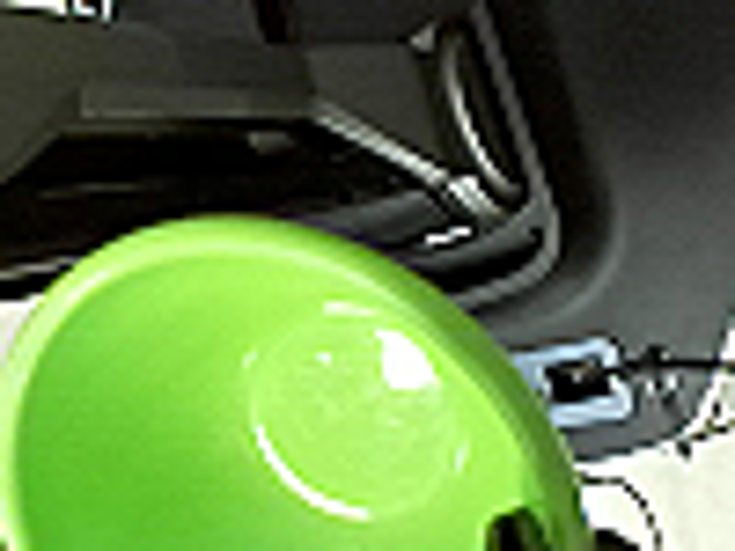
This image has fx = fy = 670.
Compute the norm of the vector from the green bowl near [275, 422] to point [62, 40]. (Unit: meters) 0.132
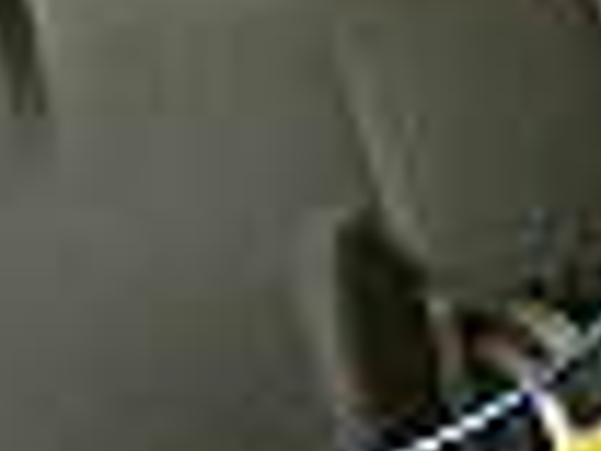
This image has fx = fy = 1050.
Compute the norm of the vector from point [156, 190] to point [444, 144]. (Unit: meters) 0.151
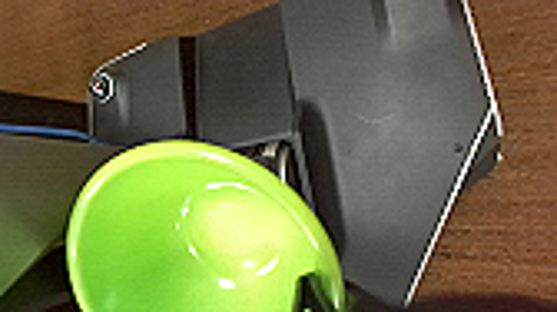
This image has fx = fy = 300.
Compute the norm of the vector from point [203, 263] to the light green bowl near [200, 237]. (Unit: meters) 0.015
